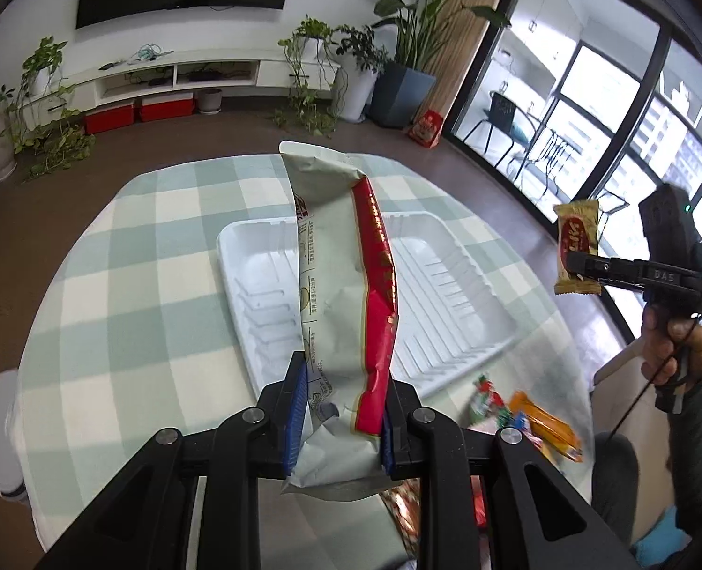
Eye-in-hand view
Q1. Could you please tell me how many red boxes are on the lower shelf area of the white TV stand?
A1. There are two red boxes there.

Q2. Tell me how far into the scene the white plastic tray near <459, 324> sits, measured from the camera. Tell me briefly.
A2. Estimated at 331 mm.

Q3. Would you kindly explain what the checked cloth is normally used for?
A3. It is normally used to cover and protect a table.

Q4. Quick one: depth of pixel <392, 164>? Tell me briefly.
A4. Maybe 542 mm.

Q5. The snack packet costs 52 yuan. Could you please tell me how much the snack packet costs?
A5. The snack packet costs 52 yuan.

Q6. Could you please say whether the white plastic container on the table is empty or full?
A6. It is empty.

